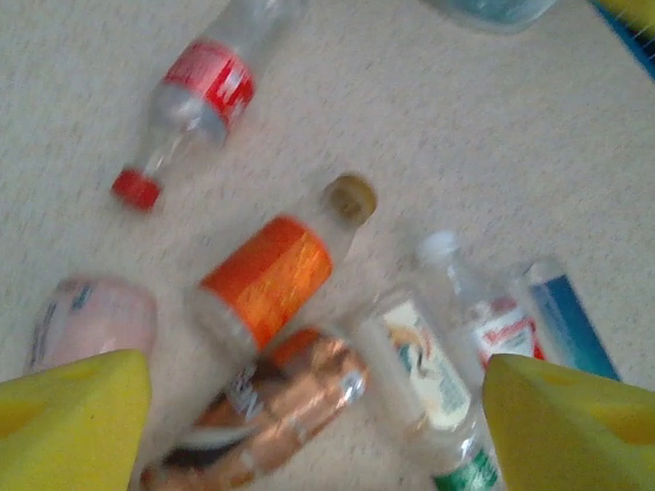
The side of the image the copper-label bottle seen at 285,396 must move toward to reach the pink bottle seen at 93,321 is the left.
Vertical direction in the photo, the orange-label bottle seen at 272,280 to the copper-label bottle seen at 285,396: down.
In the image, the orange-label bottle seen at 272,280 is, relative to the pink bottle seen at 93,321, on the right.
For the pink bottle seen at 93,321 versus the copper-label bottle seen at 285,396 in the camera frame, the vertical direction is up.
